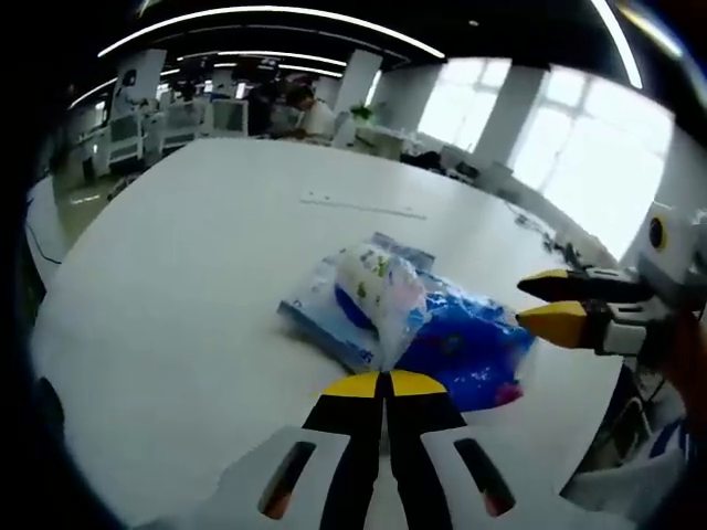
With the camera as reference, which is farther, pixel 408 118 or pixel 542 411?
pixel 408 118

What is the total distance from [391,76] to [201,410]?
6.754 metres

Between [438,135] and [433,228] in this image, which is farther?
[438,135]

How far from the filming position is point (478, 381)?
0.139m

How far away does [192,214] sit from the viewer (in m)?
0.281

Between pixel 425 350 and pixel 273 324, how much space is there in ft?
0.479

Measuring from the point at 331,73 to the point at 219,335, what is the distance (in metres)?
6.175

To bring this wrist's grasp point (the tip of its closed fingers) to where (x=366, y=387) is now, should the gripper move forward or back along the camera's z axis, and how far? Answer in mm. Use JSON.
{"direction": "back", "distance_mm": 29}

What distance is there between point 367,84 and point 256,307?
604.4 cm

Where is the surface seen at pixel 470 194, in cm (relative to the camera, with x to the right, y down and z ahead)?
(43.6, -36.2, 100.1)

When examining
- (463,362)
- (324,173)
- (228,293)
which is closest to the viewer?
(463,362)

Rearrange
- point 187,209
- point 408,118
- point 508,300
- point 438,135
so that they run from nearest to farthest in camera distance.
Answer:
point 187,209 → point 508,300 → point 438,135 → point 408,118

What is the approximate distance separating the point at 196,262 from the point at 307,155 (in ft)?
1.993

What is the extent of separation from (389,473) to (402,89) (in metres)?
6.061

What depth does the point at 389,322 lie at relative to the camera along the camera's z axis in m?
0.133

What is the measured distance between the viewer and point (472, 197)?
965 millimetres

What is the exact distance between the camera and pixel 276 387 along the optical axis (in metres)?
0.158

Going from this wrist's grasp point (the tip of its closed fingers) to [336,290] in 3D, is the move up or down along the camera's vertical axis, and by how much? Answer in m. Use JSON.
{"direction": "up", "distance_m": 0.030}

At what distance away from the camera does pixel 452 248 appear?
454 millimetres

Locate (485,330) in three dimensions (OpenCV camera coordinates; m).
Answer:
(0.075, 0.040, 0.146)

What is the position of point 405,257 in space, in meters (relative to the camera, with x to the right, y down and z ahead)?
(0.041, -0.020, 0.336)

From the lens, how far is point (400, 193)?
623 mm

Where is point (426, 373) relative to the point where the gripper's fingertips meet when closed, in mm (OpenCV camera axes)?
(33, 12, 9)

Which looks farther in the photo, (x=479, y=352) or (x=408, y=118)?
(x=408, y=118)

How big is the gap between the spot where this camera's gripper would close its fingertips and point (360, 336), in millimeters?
95

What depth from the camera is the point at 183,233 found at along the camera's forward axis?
9.65 inches

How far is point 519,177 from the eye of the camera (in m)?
2.232
